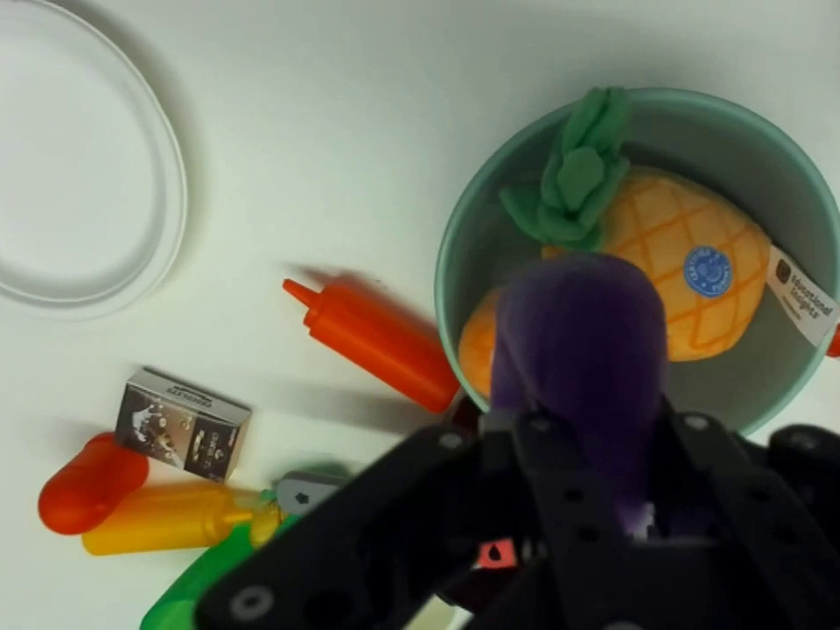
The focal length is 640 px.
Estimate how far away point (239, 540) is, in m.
0.421
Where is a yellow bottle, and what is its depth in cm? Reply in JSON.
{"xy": [164, 517], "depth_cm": 41.0}
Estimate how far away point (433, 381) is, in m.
0.357
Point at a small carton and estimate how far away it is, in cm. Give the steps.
Pixel: (180, 426)
Endpoints: (120, 402), (240, 446)
Apparent size = sqrt((240 - 120)^2 + (446 - 402)^2) = 128 px
Actual size: about 7.8 cm
Depth = focal length * actual size / apparent size = 640 * 7.8 / 128 = 39.0 cm
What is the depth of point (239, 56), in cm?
33.4
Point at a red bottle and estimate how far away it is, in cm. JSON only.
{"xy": [382, 346], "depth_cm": 35.3}
